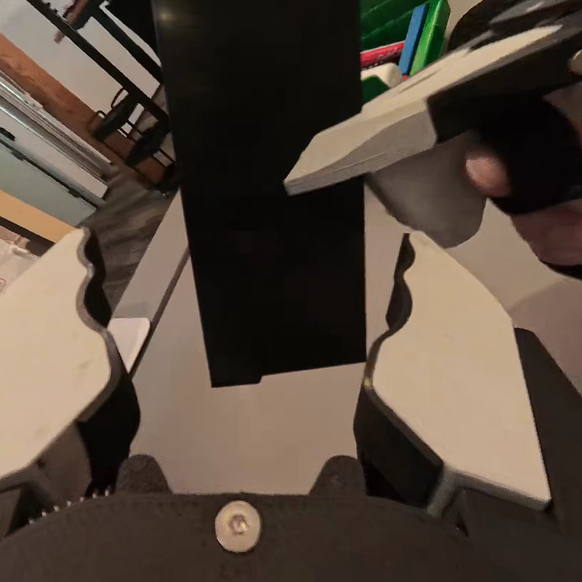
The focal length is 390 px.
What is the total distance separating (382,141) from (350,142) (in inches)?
0.43

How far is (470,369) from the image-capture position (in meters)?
0.082

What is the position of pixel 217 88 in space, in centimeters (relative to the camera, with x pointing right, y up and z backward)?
(-2.8, 7.6, -13.7)

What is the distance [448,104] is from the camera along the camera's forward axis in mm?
117

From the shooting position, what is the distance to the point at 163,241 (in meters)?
0.743

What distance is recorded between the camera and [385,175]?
0.139 m

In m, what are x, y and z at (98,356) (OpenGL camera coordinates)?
(-0.038, -0.012, -0.075)

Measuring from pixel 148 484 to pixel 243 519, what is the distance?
15mm

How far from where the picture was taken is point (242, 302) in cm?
17.3

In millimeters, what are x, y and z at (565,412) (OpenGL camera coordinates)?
(47, -20, -76)

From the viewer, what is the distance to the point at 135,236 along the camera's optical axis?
116.00 inches

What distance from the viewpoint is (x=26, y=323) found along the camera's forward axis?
80 mm

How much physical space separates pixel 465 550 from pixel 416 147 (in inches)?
4.24

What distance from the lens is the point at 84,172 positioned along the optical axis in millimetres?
3967

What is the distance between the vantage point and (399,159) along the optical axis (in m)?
0.130
